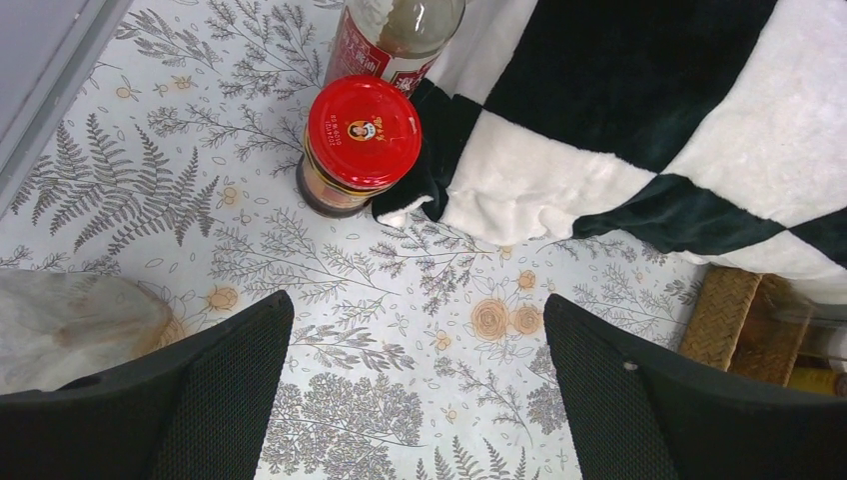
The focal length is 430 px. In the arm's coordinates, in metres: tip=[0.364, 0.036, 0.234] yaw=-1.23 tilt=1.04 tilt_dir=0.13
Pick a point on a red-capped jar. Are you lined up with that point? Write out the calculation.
Red-capped jar: at (363, 127)
Going straight down, the gripper lands at: (329, 299)
Gap right in the image ≈ -0.003 m
Gap up in the image ≈ 0.096 m
Image right, in the arm's axes = (cos(yaw), sin(yaw)) = (cos(-1.23), sin(-1.23)) = (0.334, -0.942)
Image up, in the arm's axes = (-sin(yaw), cos(yaw)) = (0.942, 0.334)
Move = gap right × image right + gap up × image up = -0.003 × (0.334, -0.942) + 0.096 × (0.942, 0.334) = (0.089, 0.035) m
Goal = tip + move = (0.364, 0.036) + (0.089, 0.035) = (0.453, 0.071) m
Length of the move = √(0.089² + 0.035²) = 0.096 m
Lined up (within 0.02 m)? 0.096 ≥ 0.02, so no
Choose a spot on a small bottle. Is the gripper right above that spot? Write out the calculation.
Small bottle: at (396, 32)
Going straight down, the gripper lands at: (329, 299)
Gap right in the image ≈ 0.007 m
Gap up in the image ≈ 0.139 m
Image right, in the arm's axes = (cos(yaw), sin(yaw)) = (cos(-1.23), sin(-1.23)) = (0.334, -0.942)
Image up, in the arm's axes = (-sin(yaw), cos(yaw)) = (0.942, 0.334)
Move = gap right × image right + gap up × image up = 0.007 × (0.334, -0.942) + 0.139 × (0.942, 0.334) = (0.133, 0.040) m
Goal = tip + move = (0.364, 0.036) + (0.133, 0.040) = (0.497, 0.076) m
Length of the move = √(0.133² + 0.040²) = 0.139 m
Lined up (within 0.02 m)? 0.139 ≥ 0.02, so no
